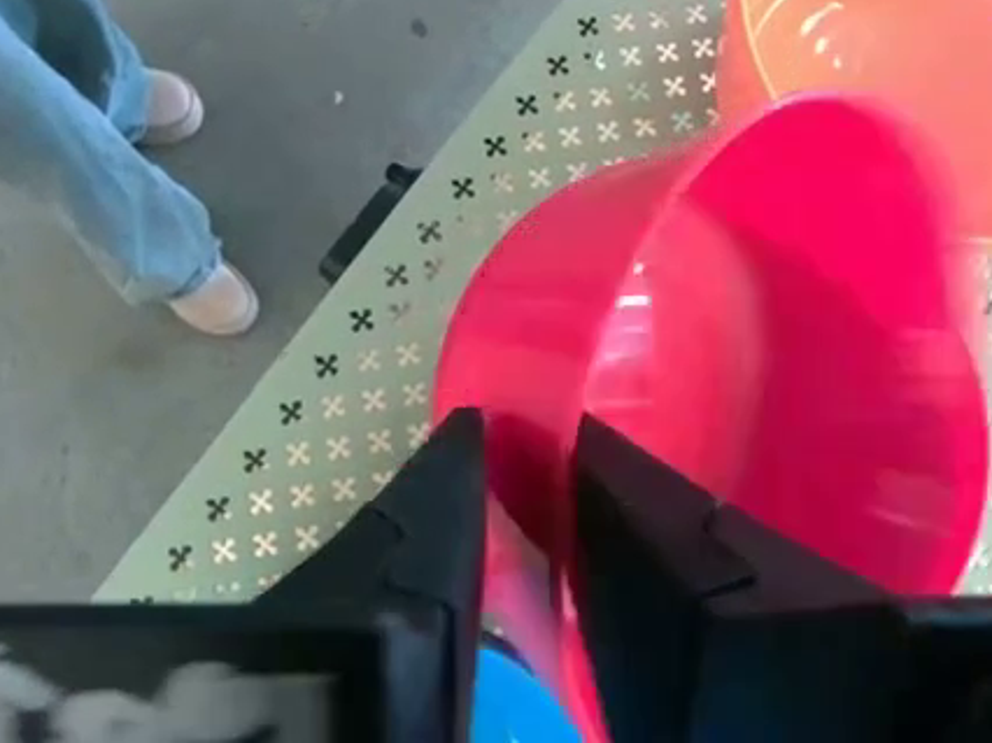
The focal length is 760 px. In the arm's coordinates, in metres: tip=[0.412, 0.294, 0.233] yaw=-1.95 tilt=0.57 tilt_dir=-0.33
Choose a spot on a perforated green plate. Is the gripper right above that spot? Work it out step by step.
Perforated green plate: pixel (601, 94)
Where the gripper would land: (536, 447)
Offset right in the picture ≈ 0.028 m
Offset up in the picture ≈ 0.109 m
Picture right, in the arm's axes = (cos(yaw), sin(yaw)) = (cos(-1.95), sin(-1.95)) = (-0.370, -0.929)
Picture up, in the arm's axes = (-sin(yaw), cos(yaw)) = (0.929, -0.370)
Move = offset right · picture right + offset up · picture up = 0.028 · (-0.370, -0.929) + 0.109 · (0.929, -0.370) = (0.091, -0.066) m
New position = tip + move = (0.412, 0.294) + (0.091, -0.066) = (0.503, 0.228) m
Length of the move = √(0.091² + (-0.066)²) = 0.112 m
Lined up (within 0.02 m)? 0.112 ≥ 0.02, so no
